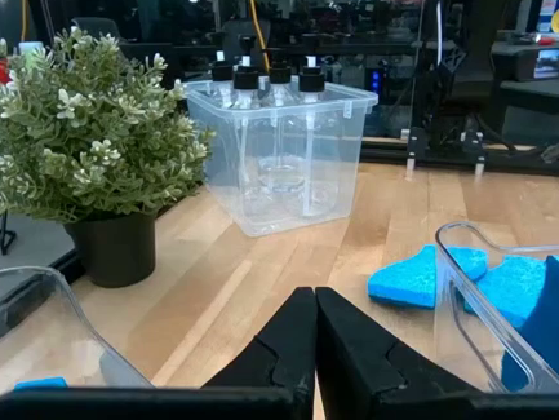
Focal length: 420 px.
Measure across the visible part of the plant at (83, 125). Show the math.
Real size ≈ 14.8 cm
Endpoints: (81, 219), (85, 34)
Apparent size = √((85 − 81)² + (219 − 34)²) = 185 px
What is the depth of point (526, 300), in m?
0.34
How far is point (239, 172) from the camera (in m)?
0.45
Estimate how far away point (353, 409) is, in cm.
6.9
